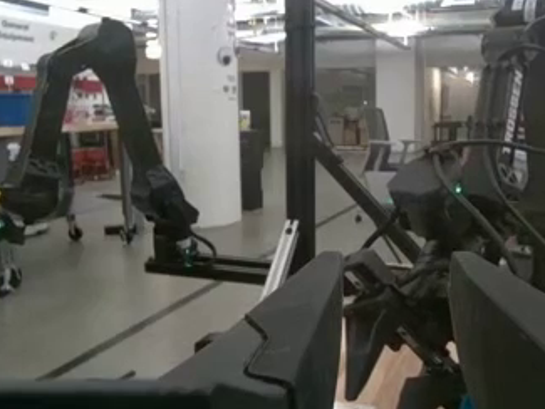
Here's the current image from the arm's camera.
Find the depth of pixel (x=394, y=369).
A) 4 feet
B) 2 feet
B
Tell me how far into the scene pixel (x=180, y=12) sits, measured from the camera.
A) 7 feet
B) 14 feet
C) 4 feet
D) 10 feet
B
What's the camera depth reading for pixel (x=379, y=34)?
A) 10 feet
B) 26 feet
C) 6 feet
D) 16 feet
D
Estimate the true distance between pixel (x=171, y=134) and pixel (x=394, y=369).
A) 28 feet
B) 13 feet
C) 9 feet
D) 19 feet
B
For pixel (x=171, y=134) and pixel (x=446, y=170), how much farther from the camera is the first?
A) 13 feet
B) 7 feet
A
